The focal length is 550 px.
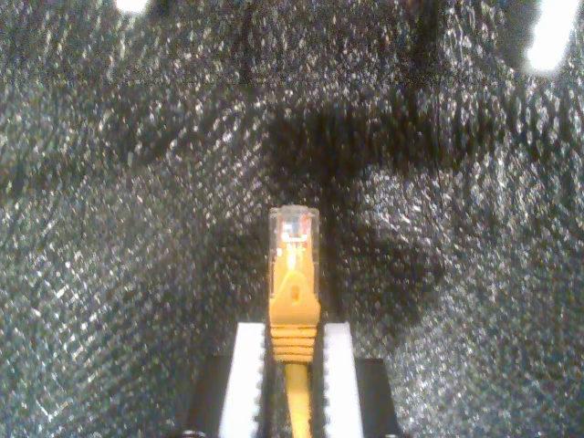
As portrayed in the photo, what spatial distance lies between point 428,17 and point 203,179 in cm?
17.0

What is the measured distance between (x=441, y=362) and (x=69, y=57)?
30.1 cm

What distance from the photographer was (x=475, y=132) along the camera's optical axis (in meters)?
0.34

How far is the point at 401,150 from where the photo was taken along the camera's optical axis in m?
0.34

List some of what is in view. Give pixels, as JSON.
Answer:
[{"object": "yellow-orange network cable", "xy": [292, 309]}]

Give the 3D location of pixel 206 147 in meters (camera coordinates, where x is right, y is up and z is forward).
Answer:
(-0.058, 0.044, 0.349)

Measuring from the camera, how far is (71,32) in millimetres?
360

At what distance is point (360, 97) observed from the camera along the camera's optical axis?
1.125 ft

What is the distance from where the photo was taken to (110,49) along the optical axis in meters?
0.36

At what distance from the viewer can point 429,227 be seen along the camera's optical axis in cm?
33.7

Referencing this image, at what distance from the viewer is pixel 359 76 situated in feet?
1.12

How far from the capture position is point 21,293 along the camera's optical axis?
1.192ft

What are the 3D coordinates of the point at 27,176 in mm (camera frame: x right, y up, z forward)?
(-176, 26, 365)

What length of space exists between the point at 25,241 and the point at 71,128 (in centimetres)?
8.0

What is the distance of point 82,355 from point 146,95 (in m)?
0.17
